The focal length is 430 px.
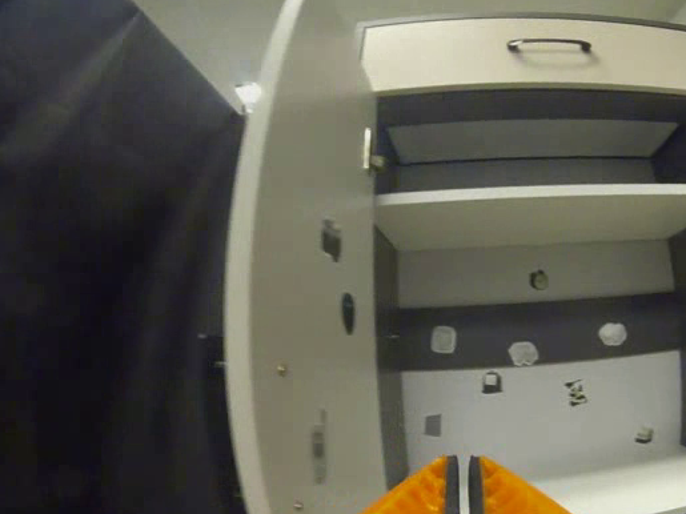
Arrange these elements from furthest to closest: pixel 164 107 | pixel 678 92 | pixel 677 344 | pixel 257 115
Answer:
1. pixel 164 107
2. pixel 677 344
3. pixel 678 92
4. pixel 257 115

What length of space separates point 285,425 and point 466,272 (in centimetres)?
56.7

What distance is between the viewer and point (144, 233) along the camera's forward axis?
0.841m

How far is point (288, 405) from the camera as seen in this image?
22.3 centimetres

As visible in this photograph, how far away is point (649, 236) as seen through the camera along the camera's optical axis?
0.592m

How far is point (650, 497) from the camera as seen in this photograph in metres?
0.358

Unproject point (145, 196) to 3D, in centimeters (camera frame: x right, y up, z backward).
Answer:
(-43.2, 14.4, -84.2)

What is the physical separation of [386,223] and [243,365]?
40.2 cm

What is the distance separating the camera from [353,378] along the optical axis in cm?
34.9

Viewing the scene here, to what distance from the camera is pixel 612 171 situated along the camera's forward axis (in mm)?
651

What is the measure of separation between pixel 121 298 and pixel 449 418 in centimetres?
67.4

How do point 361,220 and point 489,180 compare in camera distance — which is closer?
point 361,220

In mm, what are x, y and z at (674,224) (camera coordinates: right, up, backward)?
(507, 64, -512)

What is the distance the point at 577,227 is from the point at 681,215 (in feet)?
0.536

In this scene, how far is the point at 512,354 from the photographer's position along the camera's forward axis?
670mm

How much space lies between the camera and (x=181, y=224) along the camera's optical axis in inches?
37.64

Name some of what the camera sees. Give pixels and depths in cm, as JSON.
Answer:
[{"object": "shoe cabinet", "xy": [544, 216], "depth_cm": 51.1}]

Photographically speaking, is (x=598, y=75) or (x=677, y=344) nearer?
(x=598, y=75)
